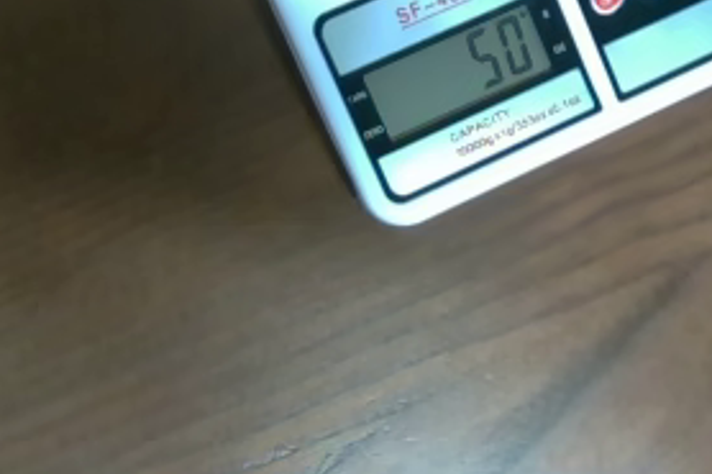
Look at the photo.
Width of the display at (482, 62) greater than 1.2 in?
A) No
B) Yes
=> A
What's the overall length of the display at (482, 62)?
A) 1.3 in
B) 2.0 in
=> B
